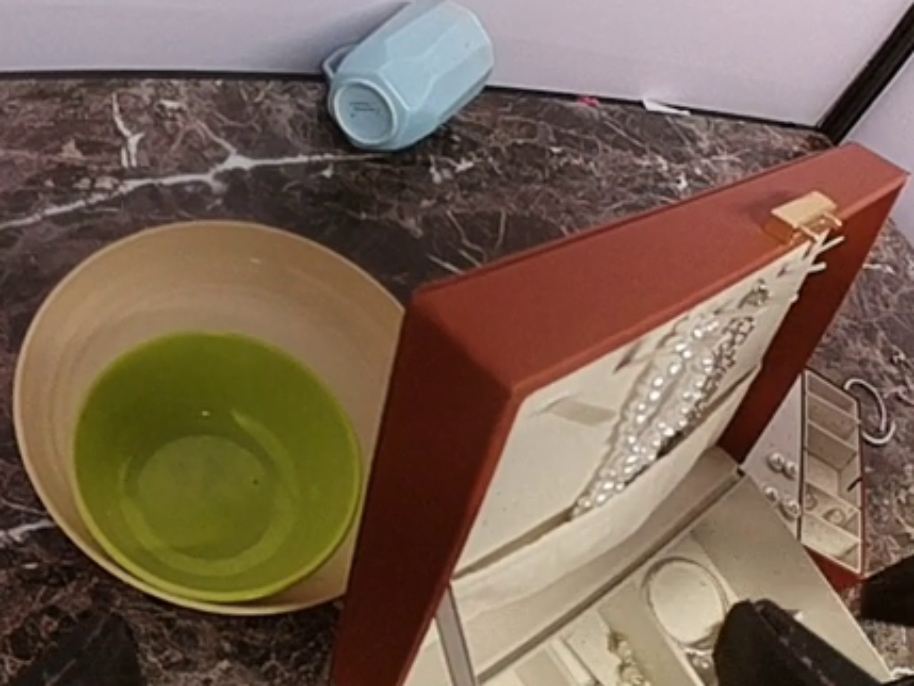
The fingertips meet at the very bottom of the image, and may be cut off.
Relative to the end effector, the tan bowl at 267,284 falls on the left.
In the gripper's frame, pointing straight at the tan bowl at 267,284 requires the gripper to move down.
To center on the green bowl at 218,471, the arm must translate left.
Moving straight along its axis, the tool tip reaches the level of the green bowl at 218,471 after 17.2 cm.
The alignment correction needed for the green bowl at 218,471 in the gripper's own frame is 8.8 cm left and 11.1 cm down.
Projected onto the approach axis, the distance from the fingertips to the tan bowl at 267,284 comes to 27.4 cm.
